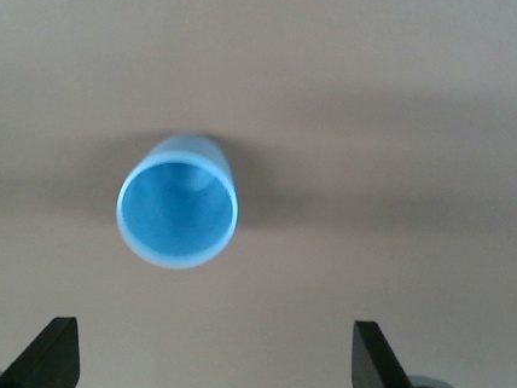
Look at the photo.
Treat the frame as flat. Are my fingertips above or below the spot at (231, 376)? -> above
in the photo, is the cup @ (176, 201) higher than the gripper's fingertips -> yes
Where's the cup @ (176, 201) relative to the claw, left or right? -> left
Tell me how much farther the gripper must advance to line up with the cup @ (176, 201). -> 231 mm
